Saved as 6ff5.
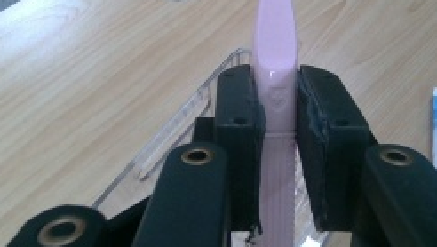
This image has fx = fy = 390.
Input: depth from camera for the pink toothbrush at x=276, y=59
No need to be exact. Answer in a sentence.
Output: The image puts the pink toothbrush at x=276, y=59 at a depth of 99 millimetres.
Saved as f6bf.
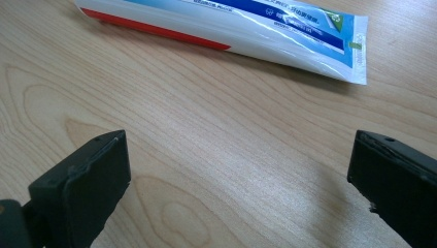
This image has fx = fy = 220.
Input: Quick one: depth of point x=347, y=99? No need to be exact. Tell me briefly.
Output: The image puts point x=347, y=99 at a depth of 127 millimetres.
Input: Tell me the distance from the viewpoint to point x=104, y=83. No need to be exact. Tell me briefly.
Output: The distance between the lens and point x=104, y=83 is 140 millimetres.
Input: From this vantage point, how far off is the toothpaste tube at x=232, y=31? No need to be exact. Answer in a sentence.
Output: Measured from the camera, the toothpaste tube at x=232, y=31 is 130 millimetres away.
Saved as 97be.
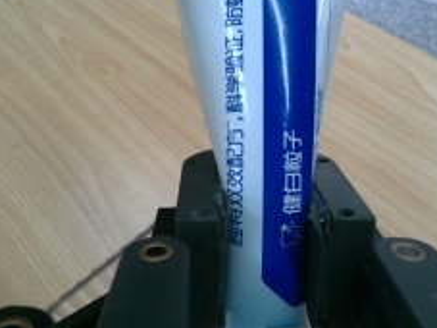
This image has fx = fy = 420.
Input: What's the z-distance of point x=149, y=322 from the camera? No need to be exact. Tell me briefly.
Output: The distance from the camera to point x=149, y=322 is 55 millimetres.
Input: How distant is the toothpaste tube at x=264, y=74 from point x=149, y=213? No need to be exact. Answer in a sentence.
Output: The segment joining point x=149, y=213 and the toothpaste tube at x=264, y=74 has a length of 205 millimetres.
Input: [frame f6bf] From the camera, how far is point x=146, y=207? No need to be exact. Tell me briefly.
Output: The image puts point x=146, y=207 at a depth of 103 millimetres.
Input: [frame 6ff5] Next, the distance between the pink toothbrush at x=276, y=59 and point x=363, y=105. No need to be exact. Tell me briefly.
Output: Straight-line distance, the pink toothbrush at x=276, y=59 to point x=363, y=105: 237 millimetres.
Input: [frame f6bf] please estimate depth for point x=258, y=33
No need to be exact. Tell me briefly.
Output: Point x=258, y=33 sits 127 millimetres from the camera.
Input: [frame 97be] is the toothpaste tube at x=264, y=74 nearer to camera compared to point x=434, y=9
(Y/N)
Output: Y
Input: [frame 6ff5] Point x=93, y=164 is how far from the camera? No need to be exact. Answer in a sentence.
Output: The estimated depth of point x=93, y=164 from the camera is 294 millimetres.
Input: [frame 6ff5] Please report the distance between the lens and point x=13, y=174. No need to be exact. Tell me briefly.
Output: From the lens, point x=13, y=174 is about 291 millimetres away.
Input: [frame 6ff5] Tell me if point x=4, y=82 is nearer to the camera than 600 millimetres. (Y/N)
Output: Y
